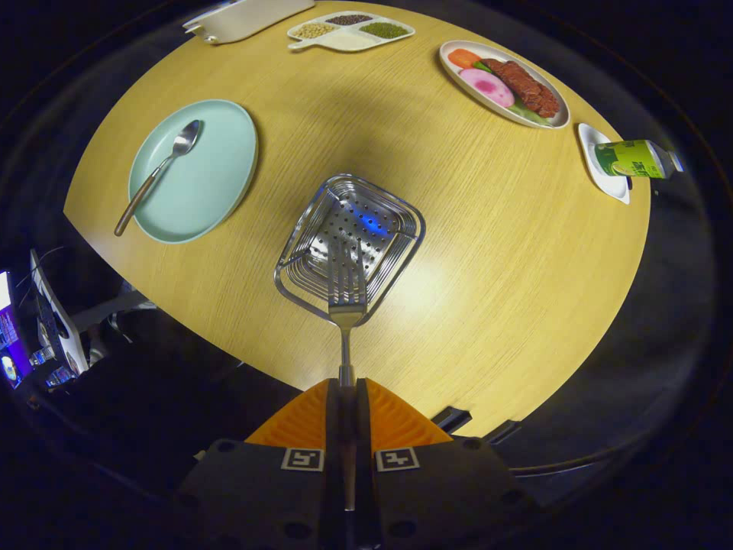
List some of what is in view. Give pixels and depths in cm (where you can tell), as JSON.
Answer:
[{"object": "fork", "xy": [345, 295]}, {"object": "plate", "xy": [214, 183], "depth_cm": 23.6}, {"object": "wire cutlery holder", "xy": [382, 205]}, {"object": "round wooden table", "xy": [467, 252], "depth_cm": 25.1}]

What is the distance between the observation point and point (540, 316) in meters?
0.268

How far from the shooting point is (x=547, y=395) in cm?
30.5

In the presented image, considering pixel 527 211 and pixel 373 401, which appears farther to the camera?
pixel 527 211

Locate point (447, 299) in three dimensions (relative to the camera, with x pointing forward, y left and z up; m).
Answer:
(0.264, -0.089, -0.030)

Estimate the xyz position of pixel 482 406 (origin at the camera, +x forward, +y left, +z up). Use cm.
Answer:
(30.4, -18.3, -22.6)

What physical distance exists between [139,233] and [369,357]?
394mm

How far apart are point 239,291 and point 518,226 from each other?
0.333 meters

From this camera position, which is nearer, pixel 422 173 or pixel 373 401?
pixel 373 401

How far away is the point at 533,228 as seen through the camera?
0.791 ft

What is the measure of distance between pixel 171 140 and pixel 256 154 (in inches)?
6.39

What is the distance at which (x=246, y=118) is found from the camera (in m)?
0.211

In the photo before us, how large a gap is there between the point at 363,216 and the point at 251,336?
0.213 meters

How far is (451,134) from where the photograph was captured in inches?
8.79

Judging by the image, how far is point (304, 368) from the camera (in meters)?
0.290

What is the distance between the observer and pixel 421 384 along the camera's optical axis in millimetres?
293

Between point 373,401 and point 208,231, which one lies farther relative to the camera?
point 208,231

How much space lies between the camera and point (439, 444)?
6.4 cm
